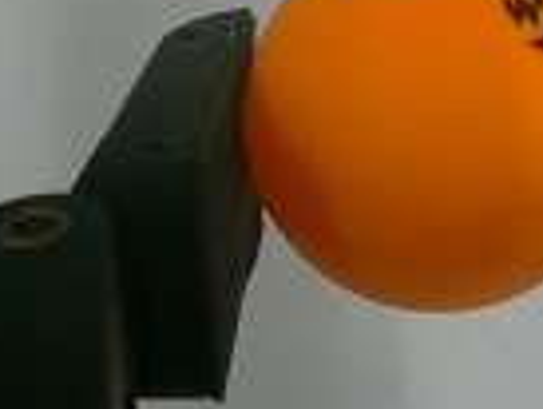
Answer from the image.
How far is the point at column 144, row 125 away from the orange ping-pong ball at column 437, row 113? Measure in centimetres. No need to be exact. 3
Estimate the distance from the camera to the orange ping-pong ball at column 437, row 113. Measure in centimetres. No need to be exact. 8
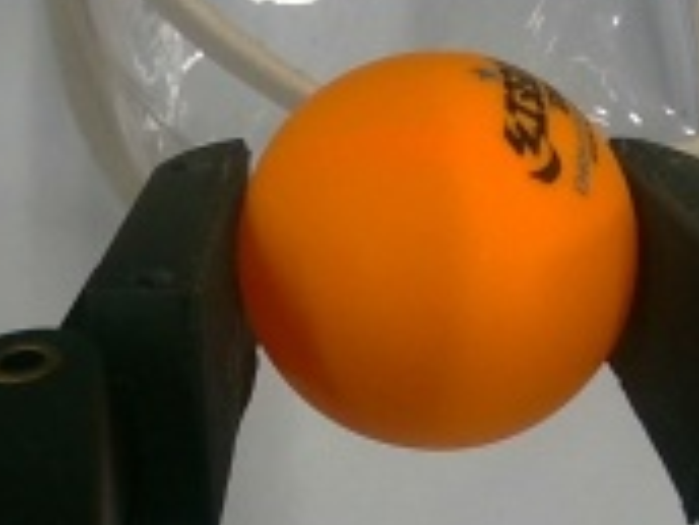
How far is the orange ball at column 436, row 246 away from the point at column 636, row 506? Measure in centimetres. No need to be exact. 28
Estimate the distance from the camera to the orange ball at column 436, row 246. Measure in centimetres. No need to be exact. 8
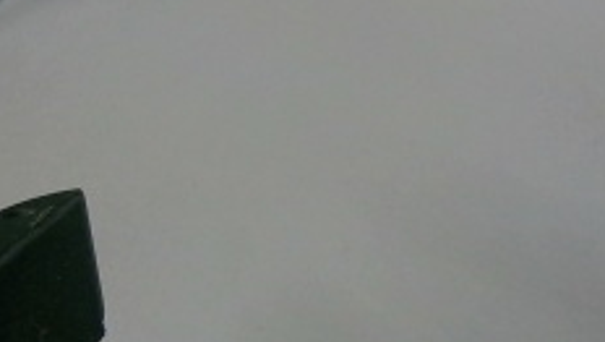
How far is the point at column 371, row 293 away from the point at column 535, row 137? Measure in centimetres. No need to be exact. 9
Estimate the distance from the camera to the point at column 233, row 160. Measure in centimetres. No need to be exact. 23
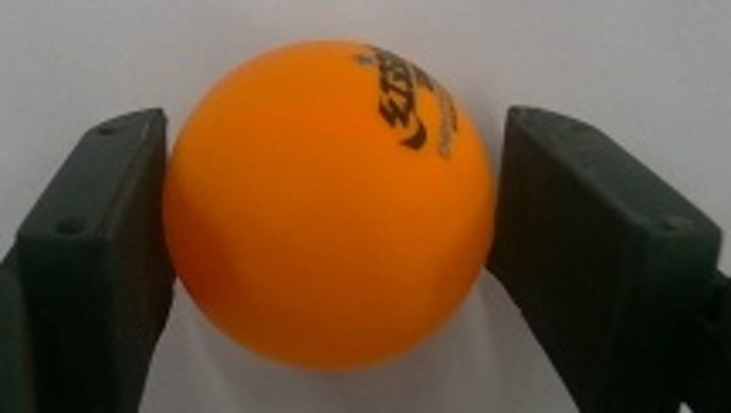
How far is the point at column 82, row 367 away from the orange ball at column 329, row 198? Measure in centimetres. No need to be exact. 3
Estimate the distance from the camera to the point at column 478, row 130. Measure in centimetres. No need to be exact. 11
